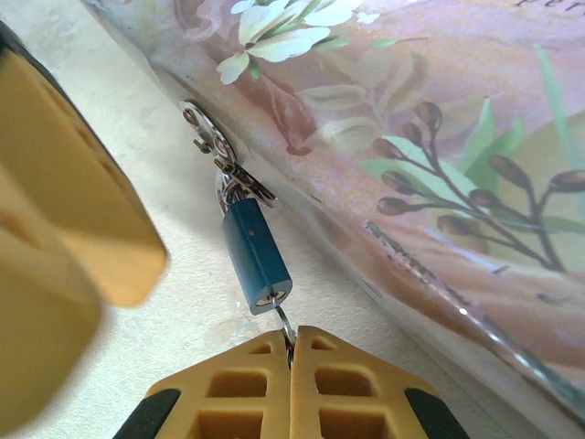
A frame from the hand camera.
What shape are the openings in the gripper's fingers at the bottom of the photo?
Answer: They are roughly rectangular with rounded corners.
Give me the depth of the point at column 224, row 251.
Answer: Roughly 16.0 centimetres
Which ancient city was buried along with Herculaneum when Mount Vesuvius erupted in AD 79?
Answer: The Roman city of Pompeii was buried by the eruption.
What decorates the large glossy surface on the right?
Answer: It has a painted-looking design of flowers, leaves and buds.
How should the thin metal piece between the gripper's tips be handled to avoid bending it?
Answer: Gently, without forcing it sideways
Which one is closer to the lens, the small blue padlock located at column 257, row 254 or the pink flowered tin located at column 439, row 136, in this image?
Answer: The pink flowered tin
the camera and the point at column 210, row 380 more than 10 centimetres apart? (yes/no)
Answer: No
